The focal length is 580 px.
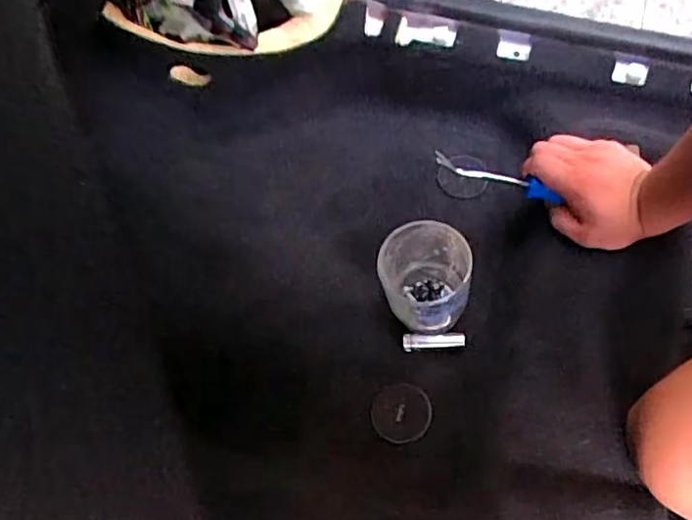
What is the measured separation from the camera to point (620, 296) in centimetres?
56.3

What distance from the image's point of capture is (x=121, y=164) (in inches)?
29.48

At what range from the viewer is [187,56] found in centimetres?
72.1

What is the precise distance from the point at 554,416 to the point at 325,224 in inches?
14.13

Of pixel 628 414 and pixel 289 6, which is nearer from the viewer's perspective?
pixel 628 414

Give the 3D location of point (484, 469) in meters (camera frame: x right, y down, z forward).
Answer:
(0.126, 0.191, 0.492)

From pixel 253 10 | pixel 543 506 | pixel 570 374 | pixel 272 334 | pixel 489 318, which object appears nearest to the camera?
pixel 543 506

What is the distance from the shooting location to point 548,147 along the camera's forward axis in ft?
1.90

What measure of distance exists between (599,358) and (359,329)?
0.25 meters

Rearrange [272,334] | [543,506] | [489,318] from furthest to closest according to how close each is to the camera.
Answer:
1. [272,334]
2. [489,318]
3. [543,506]

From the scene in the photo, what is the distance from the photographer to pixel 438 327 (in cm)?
58.7

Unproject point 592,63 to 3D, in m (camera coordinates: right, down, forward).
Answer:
(0.295, -0.231, 0.675)

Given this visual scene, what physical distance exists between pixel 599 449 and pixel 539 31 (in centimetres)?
48.7

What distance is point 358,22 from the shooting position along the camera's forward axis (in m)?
0.72

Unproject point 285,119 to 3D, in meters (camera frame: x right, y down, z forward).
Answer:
(-0.067, -0.166, 0.747)

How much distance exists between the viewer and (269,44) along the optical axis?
27.98 inches

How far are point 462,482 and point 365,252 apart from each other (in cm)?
29.7

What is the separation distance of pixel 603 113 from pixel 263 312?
1.478ft

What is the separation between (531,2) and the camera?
133.7cm

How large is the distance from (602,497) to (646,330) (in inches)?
7.12

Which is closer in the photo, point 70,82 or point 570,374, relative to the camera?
point 570,374

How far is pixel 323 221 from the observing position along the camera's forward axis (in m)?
0.72
